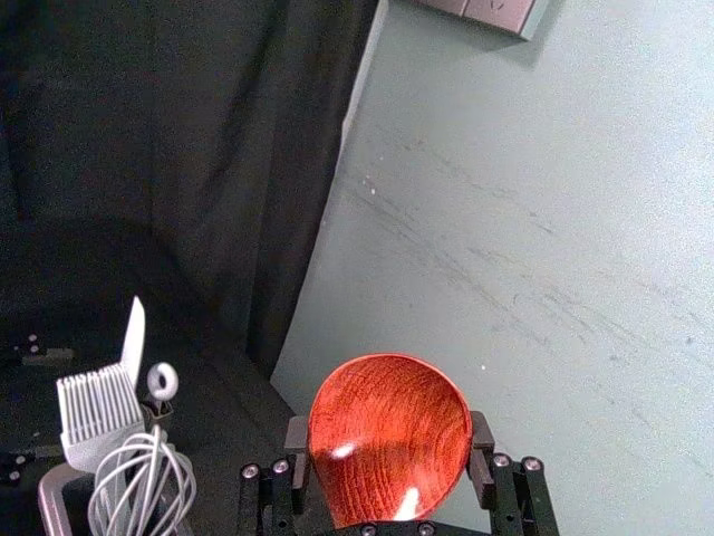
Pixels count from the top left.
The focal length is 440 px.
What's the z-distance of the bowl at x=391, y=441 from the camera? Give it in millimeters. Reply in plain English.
The z-distance from the camera to the bowl at x=391, y=441 is 157 millimeters.
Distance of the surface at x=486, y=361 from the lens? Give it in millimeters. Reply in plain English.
The camera's distance to the surface at x=486, y=361 comes out to 685 millimeters.
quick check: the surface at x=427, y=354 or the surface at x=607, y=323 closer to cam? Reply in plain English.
Between the surface at x=427, y=354 and the surface at x=607, y=323, the one closer to the camera is the surface at x=607, y=323.
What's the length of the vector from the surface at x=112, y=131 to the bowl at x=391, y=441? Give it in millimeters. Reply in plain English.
The straight-line distance between the surface at x=112, y=131 and the bowl at x=391, y=441 is 688 millimeters.
